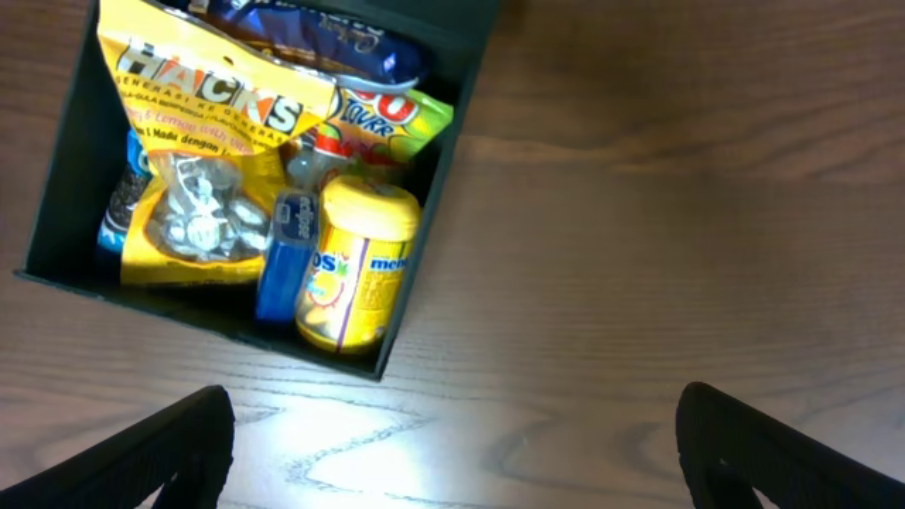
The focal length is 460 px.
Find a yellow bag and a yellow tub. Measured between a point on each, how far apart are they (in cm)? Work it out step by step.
Yellow bag: at (198, 105), depth ≈ 24.3 cm
Yellow tub: at (365, 262), depth ≈ 24.4 cm
Difference in the image plane ≈ 12.2 cm
Depth difference = 24.4 − 24.3 = 0.1 cm
Straight-line distance = √(difference in the image plane² + depth difference²) = √(12.2² + 0.1²) = 12.2 cm
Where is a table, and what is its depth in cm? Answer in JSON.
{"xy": [679, 212], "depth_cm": 32.5}
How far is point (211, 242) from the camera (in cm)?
26.2
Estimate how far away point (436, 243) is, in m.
0.322
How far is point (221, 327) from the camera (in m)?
0.244
